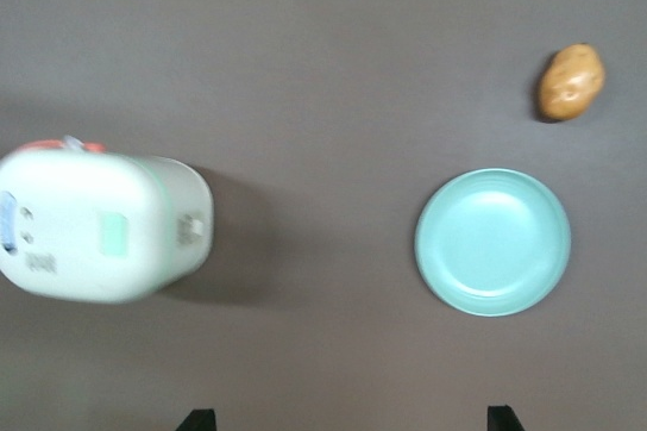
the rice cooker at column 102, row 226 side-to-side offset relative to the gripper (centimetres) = 27.6 to the left
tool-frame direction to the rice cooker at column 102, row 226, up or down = up
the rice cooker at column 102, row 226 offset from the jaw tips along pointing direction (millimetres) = 307
